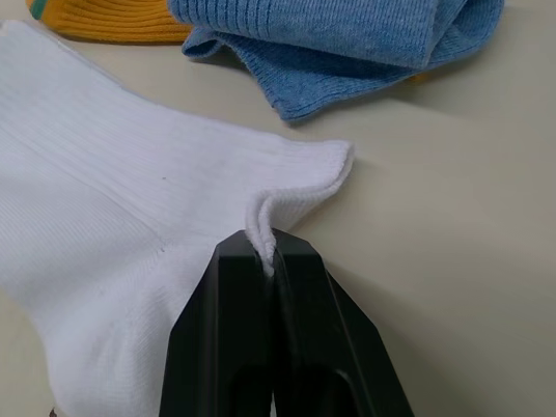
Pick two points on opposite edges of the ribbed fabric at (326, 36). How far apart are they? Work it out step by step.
Physical span ~ 9.8 cm
Opposite edges: (190, 36), (490, 36)
Span in pixels = 490 - 190 = 300 px
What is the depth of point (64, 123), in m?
0.152
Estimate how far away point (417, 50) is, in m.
0.107
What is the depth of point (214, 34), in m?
0.138
